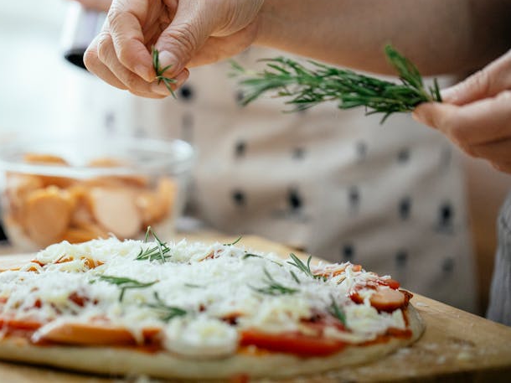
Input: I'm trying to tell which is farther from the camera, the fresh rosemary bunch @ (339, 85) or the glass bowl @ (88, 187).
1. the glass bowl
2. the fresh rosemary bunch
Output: 1
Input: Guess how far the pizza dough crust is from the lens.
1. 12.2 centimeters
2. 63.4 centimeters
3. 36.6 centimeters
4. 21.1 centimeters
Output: 2
